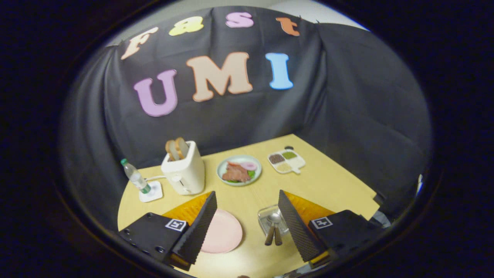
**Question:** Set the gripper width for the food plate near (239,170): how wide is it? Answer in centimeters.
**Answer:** Just about 20.1 cm.

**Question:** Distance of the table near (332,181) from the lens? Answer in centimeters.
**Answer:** That's 44.5 cm.

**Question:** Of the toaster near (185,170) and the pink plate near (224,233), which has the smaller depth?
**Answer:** That's the pink plate.

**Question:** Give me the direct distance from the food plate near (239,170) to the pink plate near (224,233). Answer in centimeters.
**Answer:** The distance is about 29.8 cm.

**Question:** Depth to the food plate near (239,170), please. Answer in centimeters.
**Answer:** Close to 51.8 cm.

